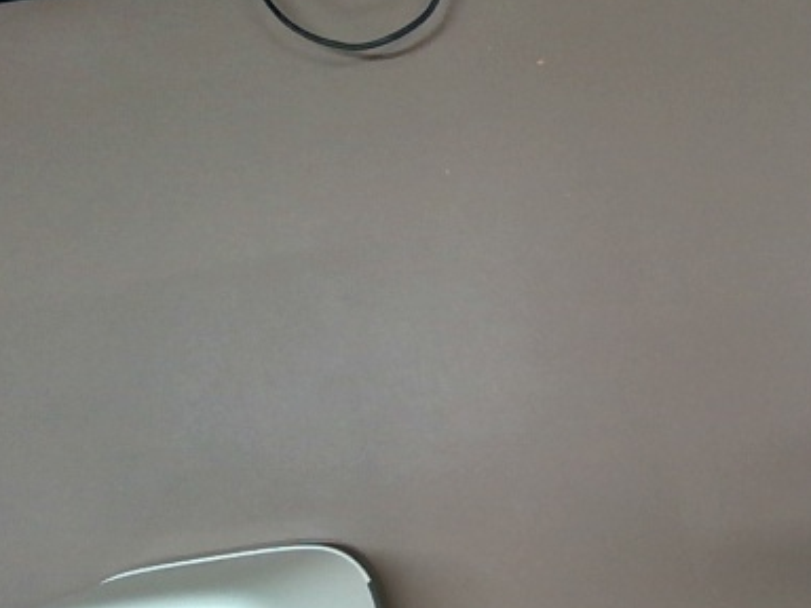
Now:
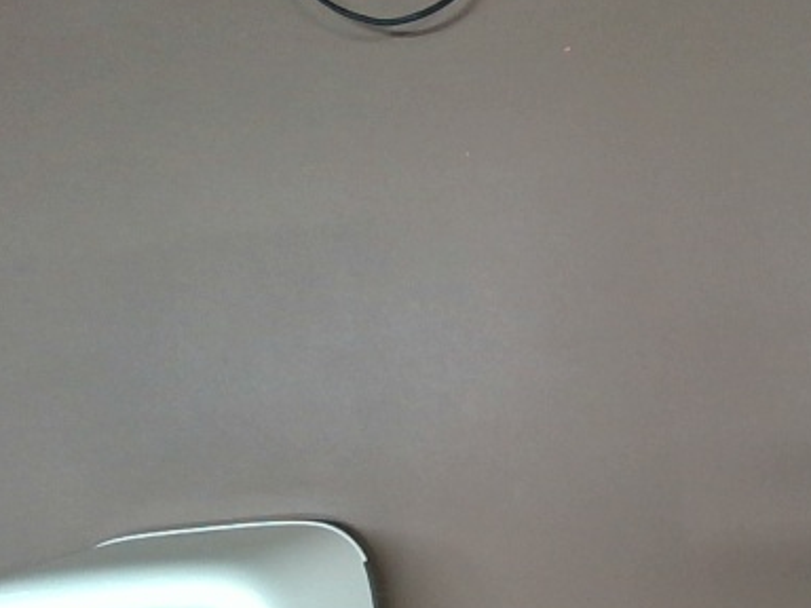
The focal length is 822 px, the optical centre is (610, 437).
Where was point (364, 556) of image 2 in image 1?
[367, 576]
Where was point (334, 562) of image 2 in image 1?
[338, 584]
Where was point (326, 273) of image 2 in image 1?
[314, 298]
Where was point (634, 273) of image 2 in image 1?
[620, 279]
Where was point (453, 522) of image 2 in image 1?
[454, 538]
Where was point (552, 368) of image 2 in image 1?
[543, 379]
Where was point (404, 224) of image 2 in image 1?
[389, 245]
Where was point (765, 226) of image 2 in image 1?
[747, 225]
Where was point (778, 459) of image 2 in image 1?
[774, 456]
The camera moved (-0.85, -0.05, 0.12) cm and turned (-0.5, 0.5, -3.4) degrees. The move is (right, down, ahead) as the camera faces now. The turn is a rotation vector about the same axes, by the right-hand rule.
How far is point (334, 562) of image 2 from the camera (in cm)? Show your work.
Same point in image 1: (338, 584)
Lens distortion: small
Corrected for the turn = (338, 584) rotated by (0.5, -0.5, 3.4) degrees = (322, 560)
Disparity in x = 322 − 334 = -12 px
Pixels from centre = 322 − 610 = -288 px
Depth = (focal length × move right − pixels from centre × move ahead) ÷ disparity = (822 × (-0.85) − (-288) × 0.12) ÷ (-12) = (-698.7 − (-34.56)) ÷ (-12) = -664.14 ÷ (-12) = 55.3 cm
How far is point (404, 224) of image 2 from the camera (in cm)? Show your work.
Same point in image 1: (389, 245)
Lens distortion: small
Corrected for the turn = (389, 245) rotated by (0.5, -0.5, 3.4) degrees = (393, 224)
Disparity in x = 393 − 404 = -11 px
Pixels from centre = 393 − 610 = -217 px
Depth = (focal length × move right − pixels from centre × move ahead) ÷ disparity = (822 × (-0.85) − (-217) × 0.12) ÷ (-11) = (-698.7 − (-26.04)) ÷ (-11) = -672.66 ÷ (-11) = 61.2 cm
